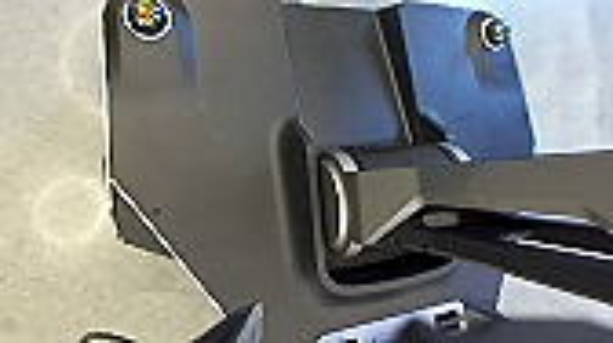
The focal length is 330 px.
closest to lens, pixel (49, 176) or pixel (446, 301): pixel (446, 301)
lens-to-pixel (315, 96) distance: 48.2 cm
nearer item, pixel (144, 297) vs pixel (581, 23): pixel (144, 297)
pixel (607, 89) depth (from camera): 110.6 cm
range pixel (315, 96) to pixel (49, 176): 54.2 cm
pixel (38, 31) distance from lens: 62.9 cm
